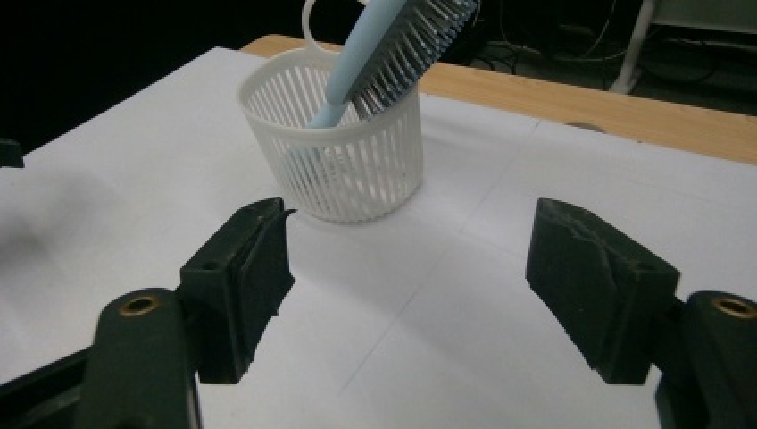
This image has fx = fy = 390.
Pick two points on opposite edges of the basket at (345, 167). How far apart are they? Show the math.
Actual span ≈ 15.8 cm
Opposite edges: (261, 68), (412, 193)
Span in the image = √((412 - 261)² + (193 - 68)²) = 196 px
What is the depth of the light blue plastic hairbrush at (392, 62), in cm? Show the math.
Actual span ≈ 4.2 cm
Opposite edges: (353, 29), (415, 83)
Span in the image = √((415 - 353)² + (83 - 29)²) = 82 px
Distance = focal length × actual span / span in the image = 390 × 4.2 / 82 = 20.0 cm
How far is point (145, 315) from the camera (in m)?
0.07
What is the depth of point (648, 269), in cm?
7.0
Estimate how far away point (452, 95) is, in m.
0.43
